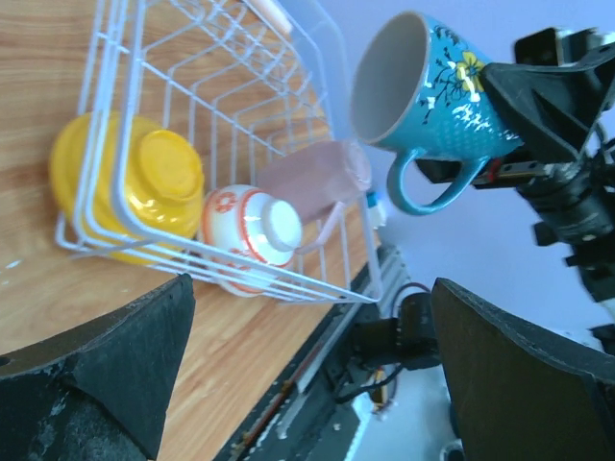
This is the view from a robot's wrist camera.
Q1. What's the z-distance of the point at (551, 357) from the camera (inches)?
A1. approx. 3.0 in

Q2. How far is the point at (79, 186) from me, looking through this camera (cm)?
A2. approx. 26.4 cm

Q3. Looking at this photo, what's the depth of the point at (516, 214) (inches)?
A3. approx. 29.3 in

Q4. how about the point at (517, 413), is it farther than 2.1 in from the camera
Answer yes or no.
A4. yes

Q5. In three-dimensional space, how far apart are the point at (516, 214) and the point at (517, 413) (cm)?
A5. approx. 74.2 cm

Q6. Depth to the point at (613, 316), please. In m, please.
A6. approx. 0.380 m

